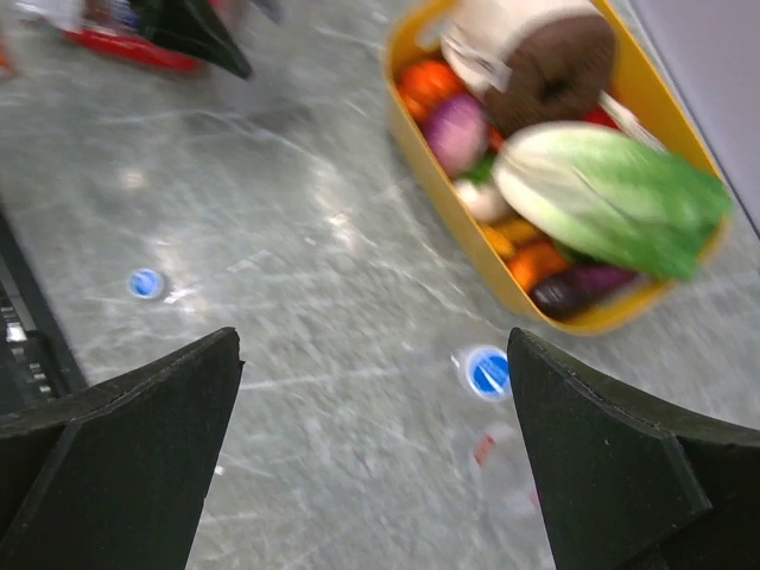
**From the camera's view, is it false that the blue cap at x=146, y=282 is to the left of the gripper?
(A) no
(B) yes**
A

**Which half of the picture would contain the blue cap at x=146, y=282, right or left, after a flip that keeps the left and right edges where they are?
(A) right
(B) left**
B

